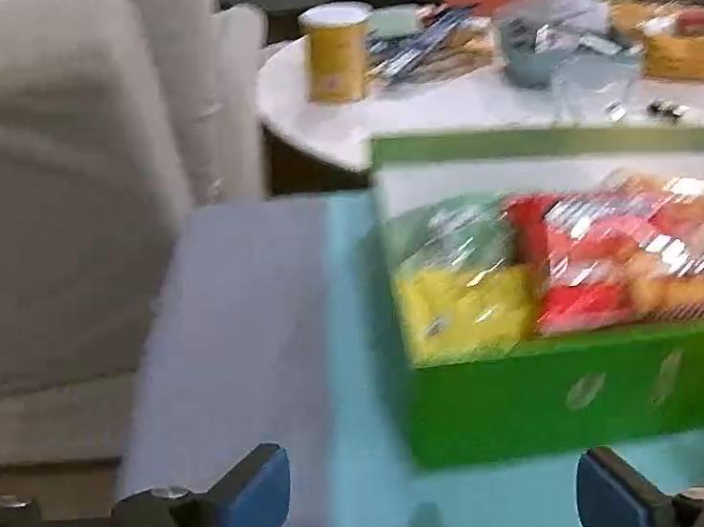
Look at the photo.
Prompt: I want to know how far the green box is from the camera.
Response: 296 millimetres

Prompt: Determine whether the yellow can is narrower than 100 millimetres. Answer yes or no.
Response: yes

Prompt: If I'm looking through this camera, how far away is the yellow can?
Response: 848 millimetres

